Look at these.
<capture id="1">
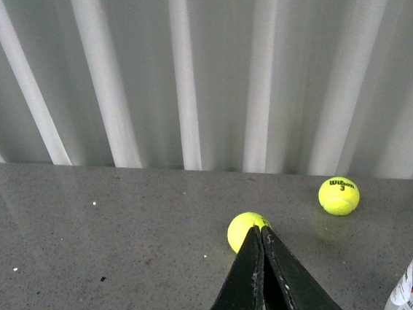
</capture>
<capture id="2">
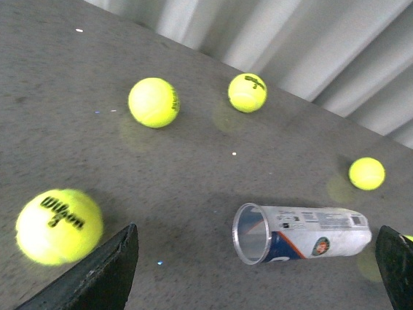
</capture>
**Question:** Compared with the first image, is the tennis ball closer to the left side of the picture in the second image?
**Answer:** Yes

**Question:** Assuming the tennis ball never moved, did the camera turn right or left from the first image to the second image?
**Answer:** Right

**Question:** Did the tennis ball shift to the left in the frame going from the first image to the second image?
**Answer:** Yes

